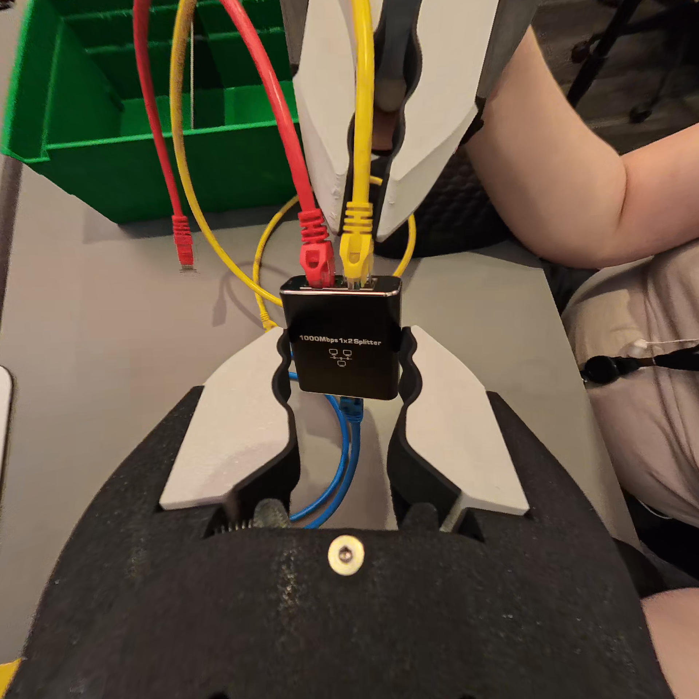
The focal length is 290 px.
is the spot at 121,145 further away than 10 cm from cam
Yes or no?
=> yes
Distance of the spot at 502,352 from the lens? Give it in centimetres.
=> around 29 cm
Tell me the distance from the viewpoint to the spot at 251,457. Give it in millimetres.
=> around 69 mm
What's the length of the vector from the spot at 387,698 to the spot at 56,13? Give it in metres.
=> around 0.56 m
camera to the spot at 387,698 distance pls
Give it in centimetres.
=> around 4 cm
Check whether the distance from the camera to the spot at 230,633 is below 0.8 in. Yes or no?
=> no
